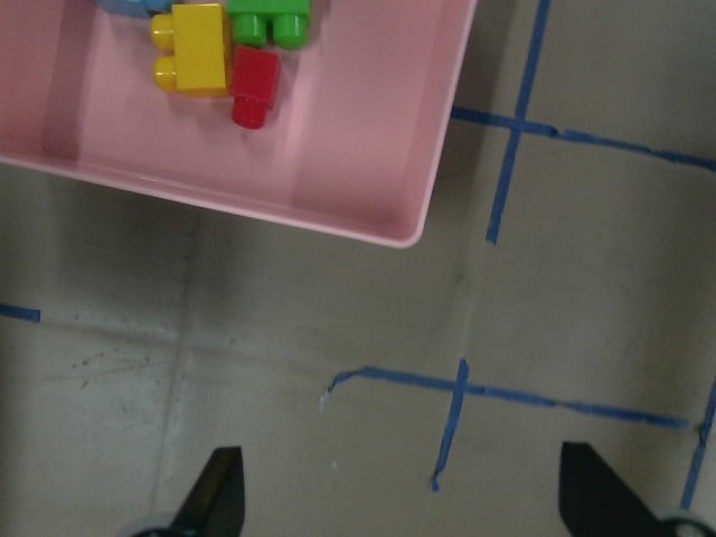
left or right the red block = left
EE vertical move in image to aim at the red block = up
